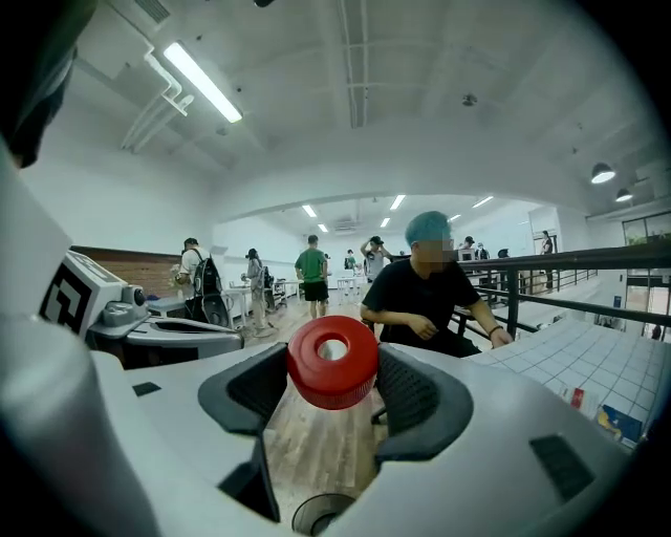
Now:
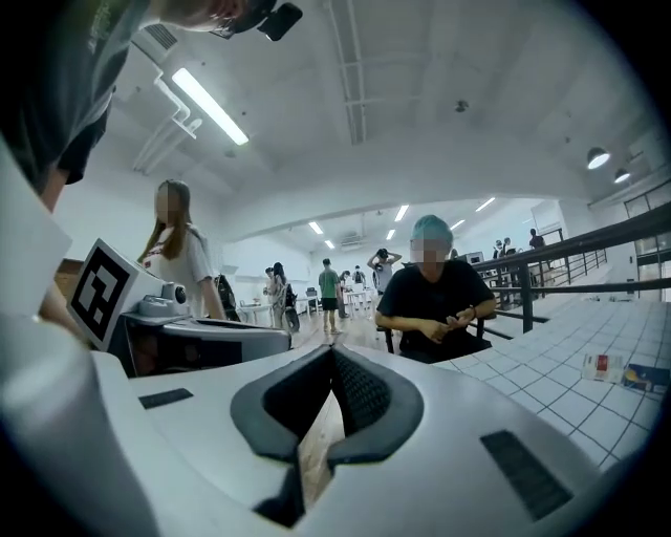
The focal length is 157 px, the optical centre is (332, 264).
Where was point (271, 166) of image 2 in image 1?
[265, 145]
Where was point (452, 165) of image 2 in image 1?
[453, 158]
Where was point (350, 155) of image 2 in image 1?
[349, 139]
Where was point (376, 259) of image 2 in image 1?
[369, 246]
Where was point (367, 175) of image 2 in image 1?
[365, 161]
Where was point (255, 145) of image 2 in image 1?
[249, 123]
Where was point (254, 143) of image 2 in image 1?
[248, 121]
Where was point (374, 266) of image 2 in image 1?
[366, 254]
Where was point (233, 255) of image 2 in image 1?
[223, 235]
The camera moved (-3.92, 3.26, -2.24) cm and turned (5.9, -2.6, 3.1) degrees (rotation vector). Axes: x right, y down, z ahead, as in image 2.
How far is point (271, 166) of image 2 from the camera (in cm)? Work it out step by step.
In image 1: (265, 145)
Lens distortion: too large to triangulate
Estimated depth ≈ 248.2 cm
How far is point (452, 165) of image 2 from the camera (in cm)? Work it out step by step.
In image 1: (453, 158)
Lens distortion: too large to triangulate
Estimated depth ≈ 207.0 cm
